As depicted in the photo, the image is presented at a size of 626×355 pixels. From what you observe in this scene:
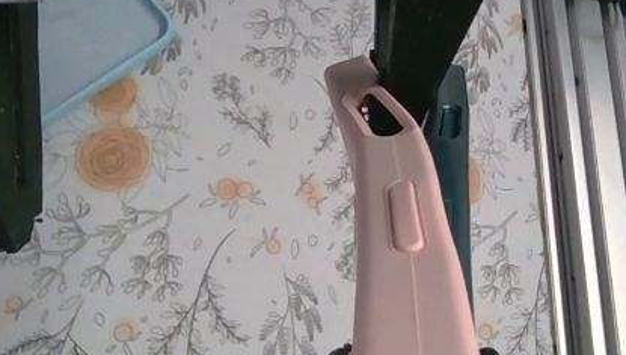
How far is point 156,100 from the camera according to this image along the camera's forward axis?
0.397 meters

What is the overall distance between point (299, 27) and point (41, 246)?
19.7 centimetres

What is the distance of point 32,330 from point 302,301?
0.449 ft

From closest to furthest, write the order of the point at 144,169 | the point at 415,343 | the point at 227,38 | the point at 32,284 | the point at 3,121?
the point at 415,343 < the point at 3,121 < the point at 32,284 < the point at 144,169 < the point at 227,38

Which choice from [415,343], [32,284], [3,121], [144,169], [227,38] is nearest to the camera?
[415,343]

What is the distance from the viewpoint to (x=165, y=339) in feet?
1.182

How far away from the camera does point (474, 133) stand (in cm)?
42.4

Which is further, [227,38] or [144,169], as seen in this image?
[227,38]

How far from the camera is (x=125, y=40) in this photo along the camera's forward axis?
0.401m

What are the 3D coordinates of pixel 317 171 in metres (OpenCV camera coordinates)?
(0.004, -0.004, 0.400)

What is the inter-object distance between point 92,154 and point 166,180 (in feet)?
0.139

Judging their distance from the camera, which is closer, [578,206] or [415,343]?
[415,343]

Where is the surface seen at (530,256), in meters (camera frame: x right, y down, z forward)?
(0.139, 0.050, 0.406)

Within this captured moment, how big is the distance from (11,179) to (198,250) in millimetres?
221

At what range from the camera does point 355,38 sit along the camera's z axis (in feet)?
1.411

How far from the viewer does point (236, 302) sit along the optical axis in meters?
0.371

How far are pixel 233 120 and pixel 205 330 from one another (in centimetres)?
12.2

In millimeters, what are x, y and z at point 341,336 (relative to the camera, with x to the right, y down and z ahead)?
(17, 89, 374)

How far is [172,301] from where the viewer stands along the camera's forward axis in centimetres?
36.6

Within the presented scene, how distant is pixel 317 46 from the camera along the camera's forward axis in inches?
16.69

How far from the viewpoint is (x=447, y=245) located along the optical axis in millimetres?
85

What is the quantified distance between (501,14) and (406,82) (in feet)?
1.193

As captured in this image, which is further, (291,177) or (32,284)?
(291,177)
